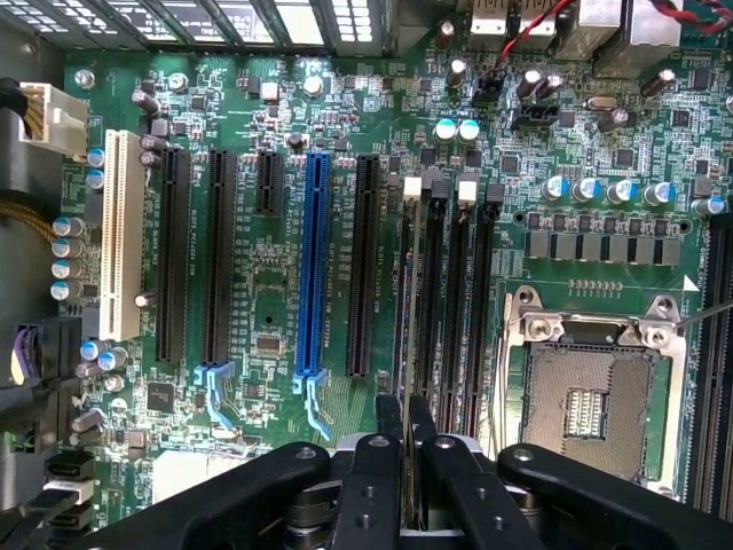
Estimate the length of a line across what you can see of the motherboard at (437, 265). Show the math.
Real size ≈ 26.9 cm
Endpoints: (63, 283), (707, 253)
Size in pixels = √((707 − 63)² + (283 − 253)²) = 645 px
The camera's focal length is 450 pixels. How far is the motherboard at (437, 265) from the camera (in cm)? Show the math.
Depth = focal length × real size ÷ size in pixels = 450 × 26.9 ÷ 645 = 18.8 cm
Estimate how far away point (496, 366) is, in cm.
18.7
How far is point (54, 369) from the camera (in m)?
0.183
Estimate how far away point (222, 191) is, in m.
0.185
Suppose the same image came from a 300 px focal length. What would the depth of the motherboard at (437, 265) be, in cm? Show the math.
Depth = focal length × real size ÷ size in pixels = 300 × 26.9 ÷ 645 = 12.5 cm
